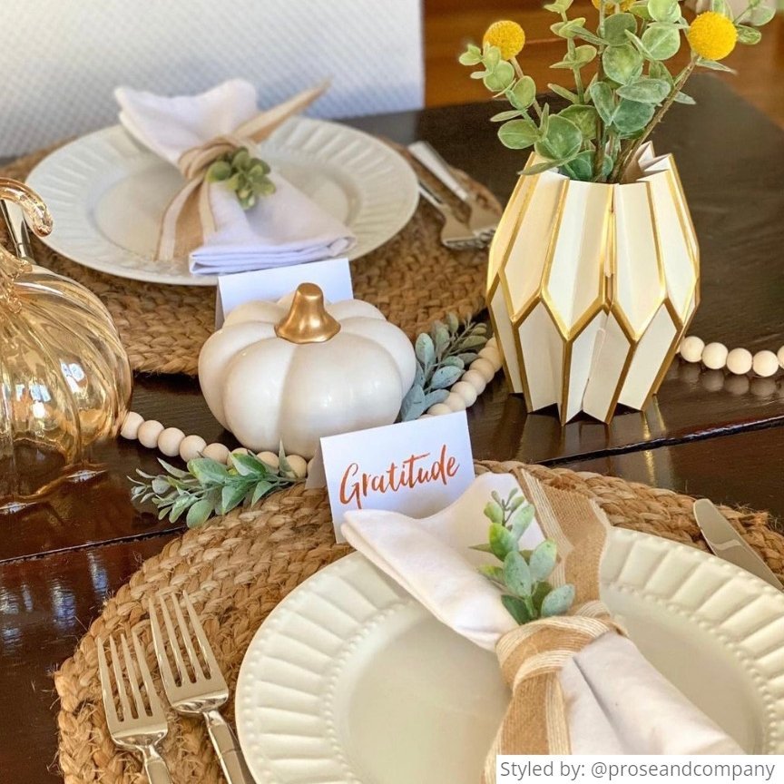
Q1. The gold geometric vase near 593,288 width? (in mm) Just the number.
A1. 116

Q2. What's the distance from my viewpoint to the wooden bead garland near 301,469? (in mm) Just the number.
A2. 902

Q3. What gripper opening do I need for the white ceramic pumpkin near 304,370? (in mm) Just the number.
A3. 120

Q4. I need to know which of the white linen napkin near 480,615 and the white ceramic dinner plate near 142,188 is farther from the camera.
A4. white ceramic dinner plate

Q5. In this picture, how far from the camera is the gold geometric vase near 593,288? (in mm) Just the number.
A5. 895

